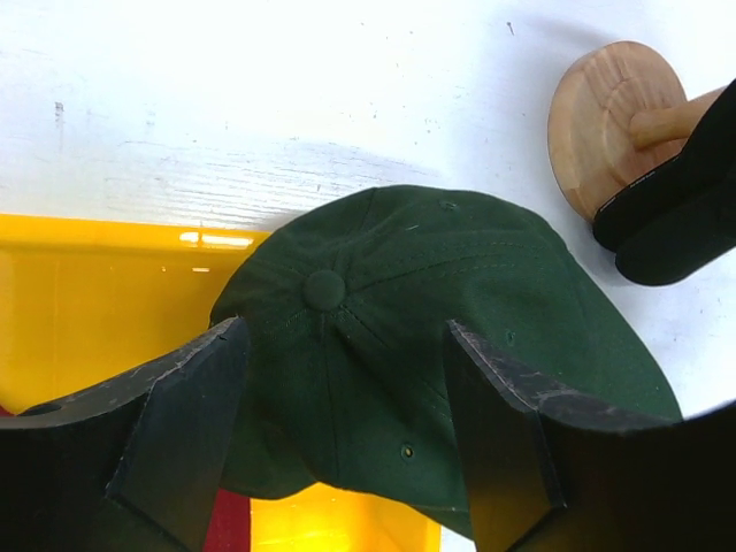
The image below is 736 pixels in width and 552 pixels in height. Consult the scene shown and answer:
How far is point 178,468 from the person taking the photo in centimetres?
9.5

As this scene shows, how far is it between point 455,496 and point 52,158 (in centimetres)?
25.5

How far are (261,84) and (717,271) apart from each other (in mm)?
486

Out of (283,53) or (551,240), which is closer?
(551,240)

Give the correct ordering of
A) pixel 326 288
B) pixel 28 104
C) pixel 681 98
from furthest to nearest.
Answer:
pixel 681 98, pixel 28 104, pixel 326 288

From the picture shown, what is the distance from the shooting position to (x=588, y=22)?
37.9cm

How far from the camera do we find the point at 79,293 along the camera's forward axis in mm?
245

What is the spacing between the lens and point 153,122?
0.838 feet

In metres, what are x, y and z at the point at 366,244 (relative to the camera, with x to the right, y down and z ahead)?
(0.003, -0.013, 0.169)

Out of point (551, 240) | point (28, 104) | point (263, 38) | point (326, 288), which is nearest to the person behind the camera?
point (326, 288)

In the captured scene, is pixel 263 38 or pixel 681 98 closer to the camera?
pixel 263 38

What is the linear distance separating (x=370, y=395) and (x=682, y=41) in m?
0.49

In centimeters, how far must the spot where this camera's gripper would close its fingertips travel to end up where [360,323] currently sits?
0.8

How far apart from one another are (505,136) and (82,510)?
14.02 inches

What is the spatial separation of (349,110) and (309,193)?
0.06 meters

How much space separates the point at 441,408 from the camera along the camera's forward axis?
0.15 m

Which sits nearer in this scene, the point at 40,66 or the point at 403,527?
the point at 40,66

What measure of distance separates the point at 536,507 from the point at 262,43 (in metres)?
0.29

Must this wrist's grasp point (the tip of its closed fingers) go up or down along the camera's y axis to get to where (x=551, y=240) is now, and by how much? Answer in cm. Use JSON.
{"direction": "up", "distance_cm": 3.3}

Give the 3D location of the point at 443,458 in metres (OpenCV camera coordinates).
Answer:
(0.028, 0.060, 0.152)

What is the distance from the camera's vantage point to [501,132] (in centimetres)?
35.0

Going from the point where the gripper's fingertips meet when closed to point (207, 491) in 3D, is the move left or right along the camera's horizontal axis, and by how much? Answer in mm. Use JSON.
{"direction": "left", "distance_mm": 33}

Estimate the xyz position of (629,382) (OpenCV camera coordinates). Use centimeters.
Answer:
(13.7, 5.2, 22.7)

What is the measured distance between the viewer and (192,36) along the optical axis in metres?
0.26

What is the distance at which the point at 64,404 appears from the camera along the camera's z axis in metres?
0.08

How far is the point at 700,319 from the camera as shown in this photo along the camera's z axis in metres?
0.46

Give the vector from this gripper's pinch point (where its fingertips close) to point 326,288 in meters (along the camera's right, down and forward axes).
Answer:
(-0.006, -0.014, 0.011)
